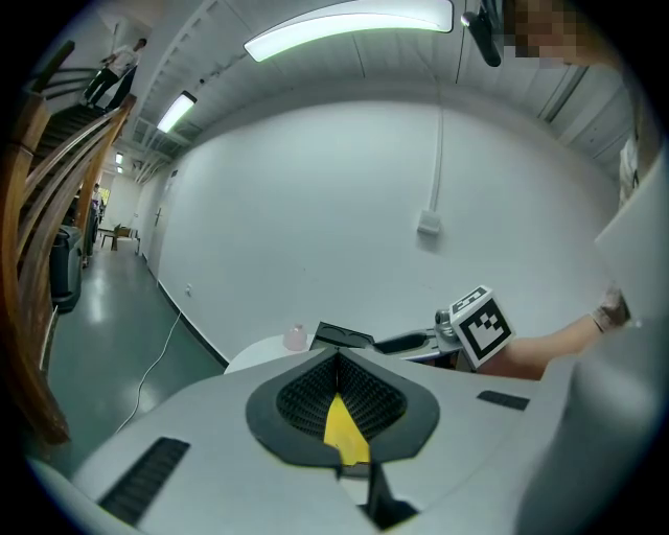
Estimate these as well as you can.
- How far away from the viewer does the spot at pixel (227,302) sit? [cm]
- Approx. 98 cm.
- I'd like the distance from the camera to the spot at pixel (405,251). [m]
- Approx. 0.65 m.
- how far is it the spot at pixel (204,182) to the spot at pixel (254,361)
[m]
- Approx. 1.83 m.
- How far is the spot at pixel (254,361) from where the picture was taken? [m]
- Approx. 0.35 m.
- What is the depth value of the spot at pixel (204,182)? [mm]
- Approx. 1231 mm.
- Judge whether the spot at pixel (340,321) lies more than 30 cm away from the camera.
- Yes.
